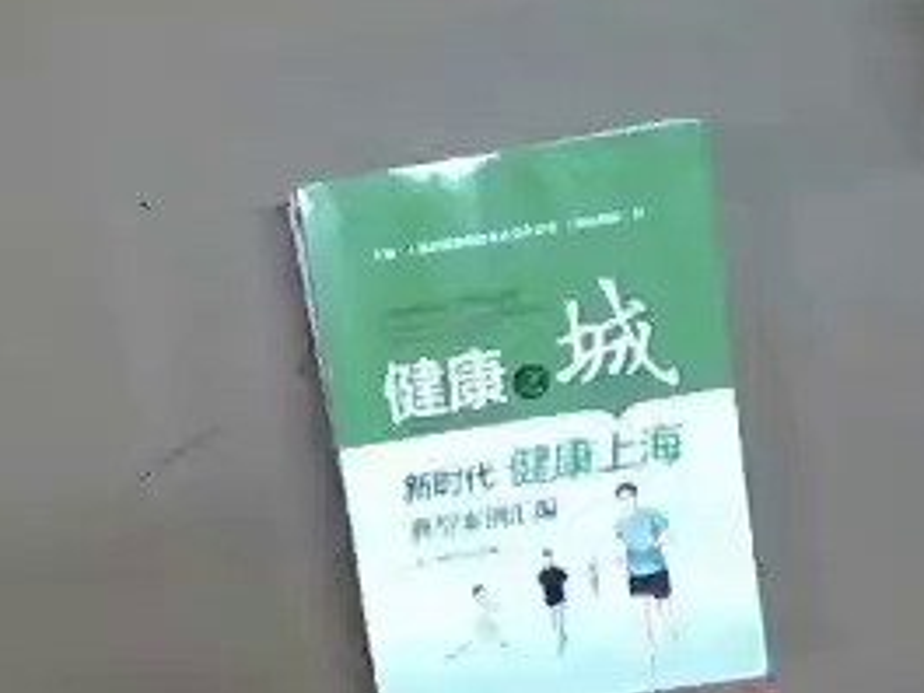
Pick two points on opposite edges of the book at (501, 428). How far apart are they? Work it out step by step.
Physical size ≈ 17.2 cm
Endpoints: (337, 451), (733, 398)
Size in pixels = sqrt((733 - 337)^2 + (451 - 398)^2) = 400 px
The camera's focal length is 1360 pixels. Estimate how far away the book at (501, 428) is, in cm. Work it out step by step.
Distance from the camera = focal length * physical size / size in pixels = 1360 * 17.2 / 400 = 58.5 cm
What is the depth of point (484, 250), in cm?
57.1
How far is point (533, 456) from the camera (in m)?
0.586
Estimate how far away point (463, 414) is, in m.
0.583
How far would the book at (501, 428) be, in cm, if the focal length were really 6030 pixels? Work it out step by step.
Distance from the camera = focal length * physical size / size in pixels = 6030 * 17.2 / 400 = 259.3 cm
